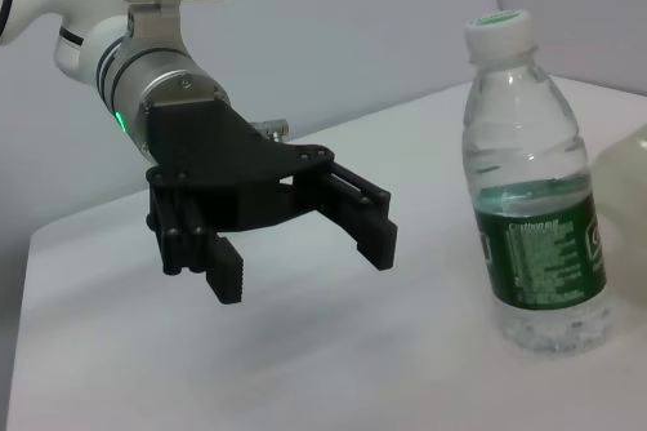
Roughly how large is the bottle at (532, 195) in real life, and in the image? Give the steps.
Actual size ≈ 18.0 cm
Edge pixels: (493, 14), (567, 352)
Apparent size = √((567 - 493)² + (352 - 14)²) = 346 px
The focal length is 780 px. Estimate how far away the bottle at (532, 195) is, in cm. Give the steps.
Distance = focal length × actual size / apparent size = 780 × 18.0 / 346 = 40.6 cm
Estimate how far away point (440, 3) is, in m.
0.92
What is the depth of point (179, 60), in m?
0.45
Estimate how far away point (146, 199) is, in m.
0.83
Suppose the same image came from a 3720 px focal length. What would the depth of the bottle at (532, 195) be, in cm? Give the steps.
Distance = focal length × actual size / apparent size = 3720 × 18.0 / 346 = 193.5 cm
